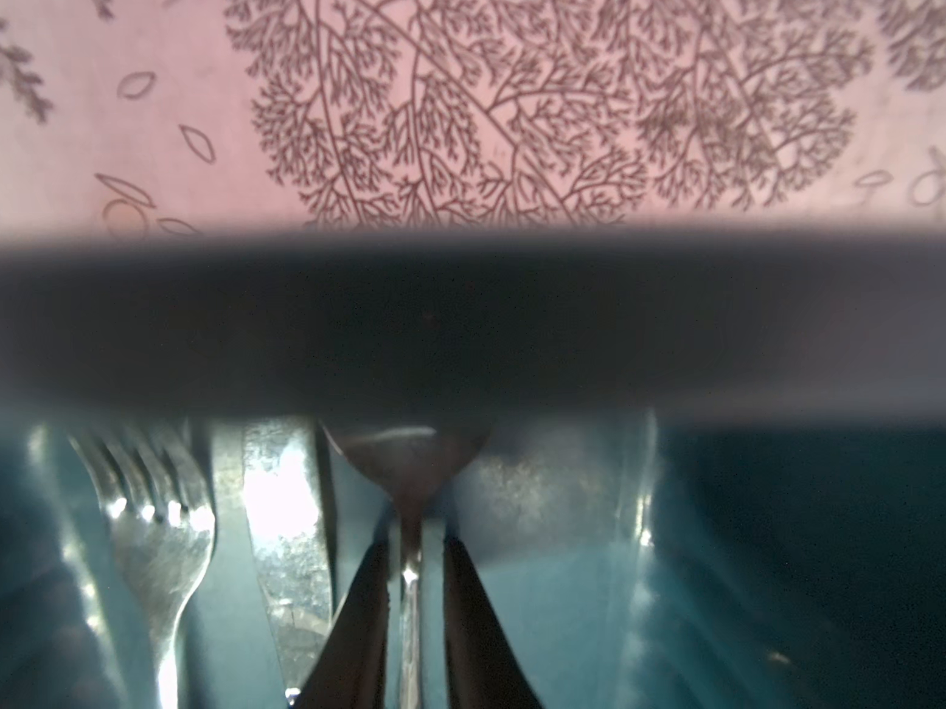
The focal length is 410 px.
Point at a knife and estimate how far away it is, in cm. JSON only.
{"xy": [286, 534], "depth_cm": 9.3}
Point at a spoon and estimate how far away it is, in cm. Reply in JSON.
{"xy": [407, 460], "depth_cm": 8.8}
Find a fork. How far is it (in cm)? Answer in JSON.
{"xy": [160, 548], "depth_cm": 9.2}
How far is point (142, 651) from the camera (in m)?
0.099
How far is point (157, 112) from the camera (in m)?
0.070
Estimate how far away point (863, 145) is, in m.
0.073
